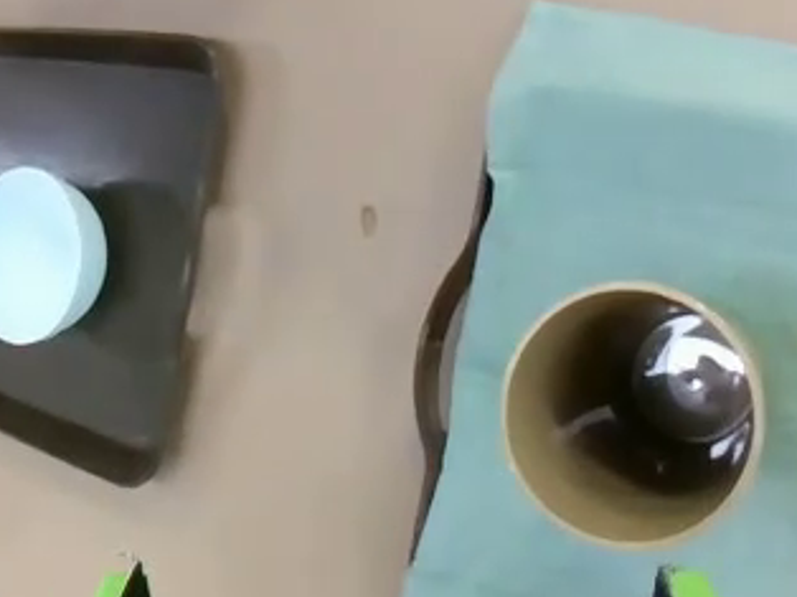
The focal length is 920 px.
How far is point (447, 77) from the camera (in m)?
0.486
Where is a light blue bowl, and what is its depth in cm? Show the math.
Position in the image: (36, 242)
Edge pixels: (35, 168), (35, 341)
Size in the image = 341 - 168 = 173 px
Real size ≈ 11.0 cm
Distance = focal length × real size / size in the image = 920 × 11.0 / 173 = 58.5 cm
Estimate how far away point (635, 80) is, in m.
0.420
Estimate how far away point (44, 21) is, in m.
0.624
